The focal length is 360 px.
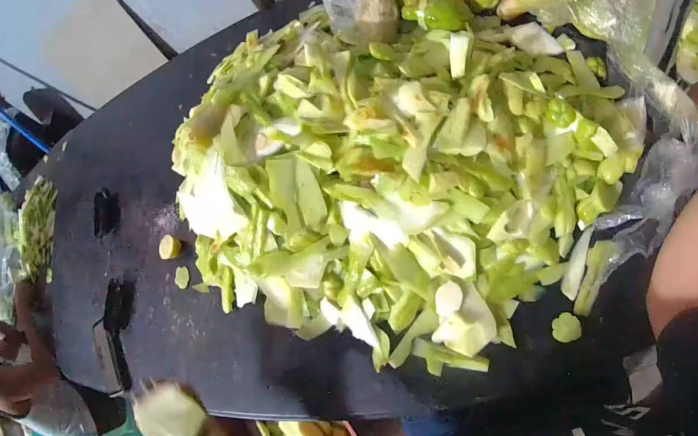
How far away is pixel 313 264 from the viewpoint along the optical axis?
40.8 centimetres

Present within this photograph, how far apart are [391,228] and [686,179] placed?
0.34 m

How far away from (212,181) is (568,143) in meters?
0.42

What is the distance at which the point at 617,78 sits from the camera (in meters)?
0.36

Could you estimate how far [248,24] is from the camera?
25.76 inches

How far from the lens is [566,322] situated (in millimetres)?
322

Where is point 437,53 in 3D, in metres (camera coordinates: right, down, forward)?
(0.111, -0.214, 0.423)

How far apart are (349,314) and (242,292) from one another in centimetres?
16.4

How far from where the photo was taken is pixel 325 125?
38.9 centimetres

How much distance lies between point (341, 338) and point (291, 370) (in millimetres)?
92

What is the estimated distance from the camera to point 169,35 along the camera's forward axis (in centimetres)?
117.1

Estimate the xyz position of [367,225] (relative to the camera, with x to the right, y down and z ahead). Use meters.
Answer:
(0.020, 0.008, 0.396)

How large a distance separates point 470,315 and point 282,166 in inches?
10.14

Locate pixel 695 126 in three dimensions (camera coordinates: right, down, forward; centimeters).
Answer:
(37.5, -8.6, 24.8)

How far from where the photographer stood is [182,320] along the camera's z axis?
0.54 metres

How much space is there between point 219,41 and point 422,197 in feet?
1.90

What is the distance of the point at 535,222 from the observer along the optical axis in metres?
0.35

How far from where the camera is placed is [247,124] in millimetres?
410
